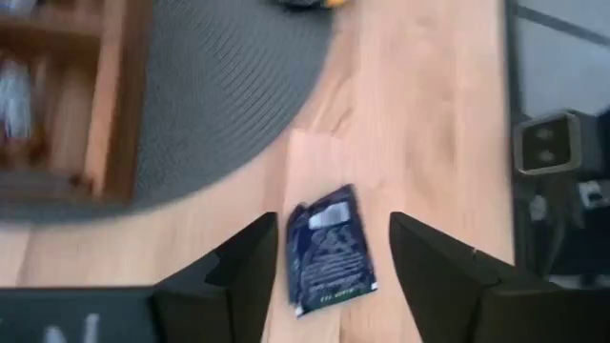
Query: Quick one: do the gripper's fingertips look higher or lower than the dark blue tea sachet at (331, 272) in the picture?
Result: Higher.
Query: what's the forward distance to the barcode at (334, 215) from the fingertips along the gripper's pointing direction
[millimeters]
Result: Roughly 85 mm.
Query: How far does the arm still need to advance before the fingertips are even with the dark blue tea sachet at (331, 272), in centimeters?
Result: Roughly 6.8 cm.
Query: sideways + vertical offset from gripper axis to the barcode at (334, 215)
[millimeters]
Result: Right: 7 mm, then down: 39 mm.
